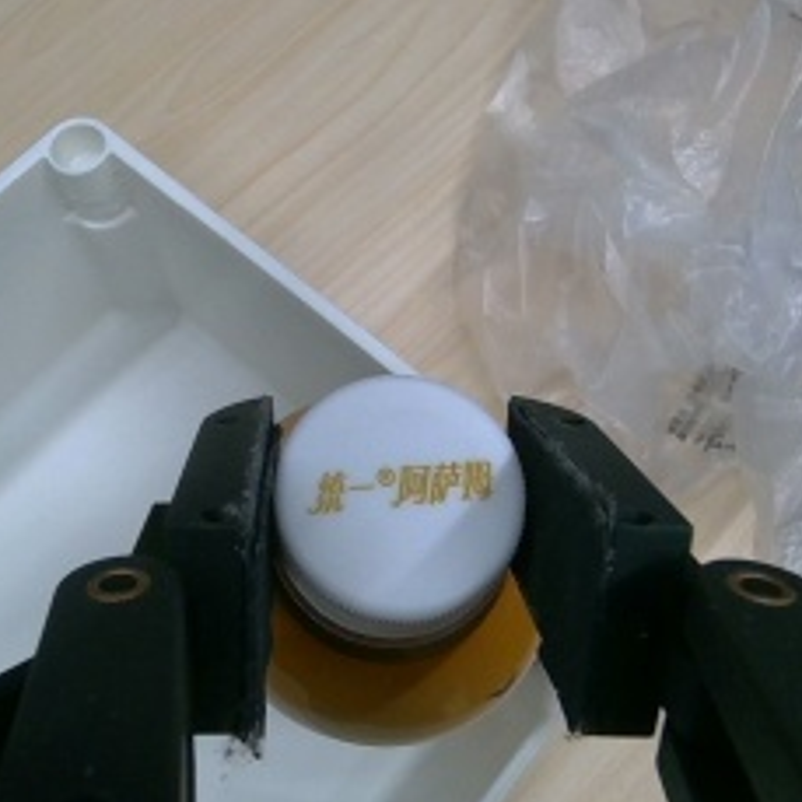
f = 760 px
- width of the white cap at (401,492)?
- Maybe 2.8 cm.
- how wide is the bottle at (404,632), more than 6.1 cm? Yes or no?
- No
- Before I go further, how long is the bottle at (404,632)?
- It's about 4.5 cm long.
